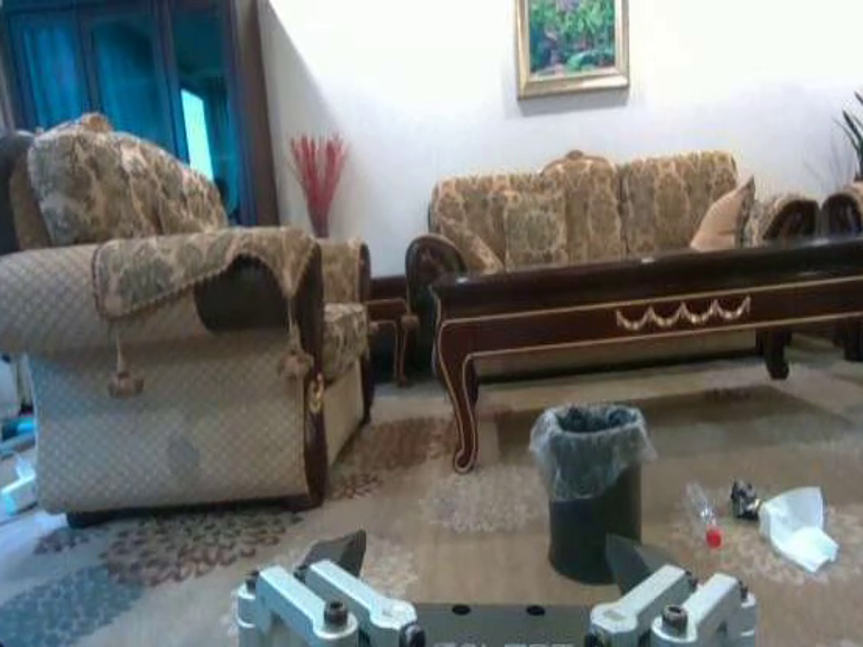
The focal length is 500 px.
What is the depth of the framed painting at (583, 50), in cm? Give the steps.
Real size ≈ 77.4 cm
Edges: (516, 50), (628, 50)
Size in pixels = 628 - 516 = 112 px
Distance from the camera = focal length * real size / size in pixels = 500 * 77.4 / 112 = 345.5 cm
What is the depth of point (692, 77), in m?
3.483
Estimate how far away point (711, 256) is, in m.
1.599
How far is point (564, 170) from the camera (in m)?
3.366
